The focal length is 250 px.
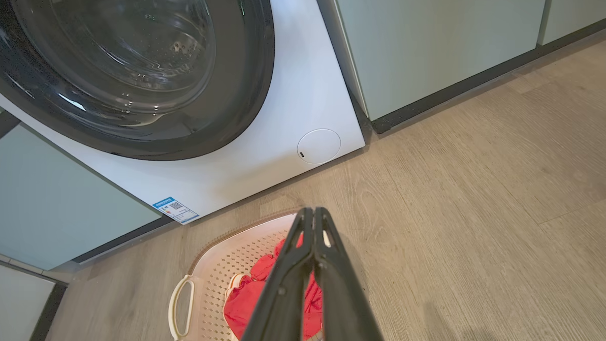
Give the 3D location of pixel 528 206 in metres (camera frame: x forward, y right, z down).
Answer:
(0.438, 0.413, 0.066)

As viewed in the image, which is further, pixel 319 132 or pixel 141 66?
pixel 319 132

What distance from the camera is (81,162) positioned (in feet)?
1.892

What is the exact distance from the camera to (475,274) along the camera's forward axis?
0.414 metres

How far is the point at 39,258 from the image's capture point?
81.5 centimetres

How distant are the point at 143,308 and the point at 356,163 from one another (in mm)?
707

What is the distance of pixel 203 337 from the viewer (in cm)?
44.1

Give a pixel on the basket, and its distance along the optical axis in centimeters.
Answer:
(218,268), 52.7 centimeters

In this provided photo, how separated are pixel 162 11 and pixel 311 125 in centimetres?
34.4

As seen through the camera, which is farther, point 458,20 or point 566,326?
point 458,20

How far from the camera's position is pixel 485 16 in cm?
49.7

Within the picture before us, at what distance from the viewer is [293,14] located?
16.89 inches

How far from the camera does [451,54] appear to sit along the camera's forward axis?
21.34 inches

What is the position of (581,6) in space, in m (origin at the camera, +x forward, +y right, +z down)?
(0.511, 0.633, -0.374)

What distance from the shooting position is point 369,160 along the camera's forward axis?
667 millimetres

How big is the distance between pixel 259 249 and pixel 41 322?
93.6cm

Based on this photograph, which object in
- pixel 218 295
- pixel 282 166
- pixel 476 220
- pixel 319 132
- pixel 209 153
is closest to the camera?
pixel 476 220

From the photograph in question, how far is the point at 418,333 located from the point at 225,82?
0.549m
